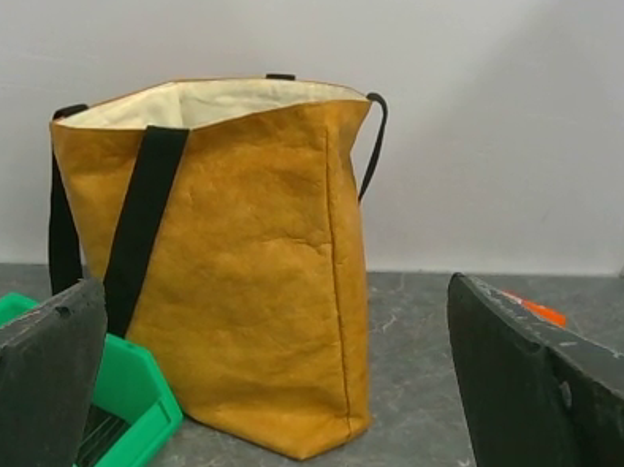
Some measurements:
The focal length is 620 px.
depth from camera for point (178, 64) The depth is 0.690 m.
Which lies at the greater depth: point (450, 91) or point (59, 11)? Point (450, 91) lies farther out.
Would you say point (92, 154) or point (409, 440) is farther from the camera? Farther: point (409, 440)
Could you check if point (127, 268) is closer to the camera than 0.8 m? yes
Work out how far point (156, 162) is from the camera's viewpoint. Roughly 0.469 m.
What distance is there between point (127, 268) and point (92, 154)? Close to 0.096 m.
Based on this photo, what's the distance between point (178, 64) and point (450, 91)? It's about 0.353 m.
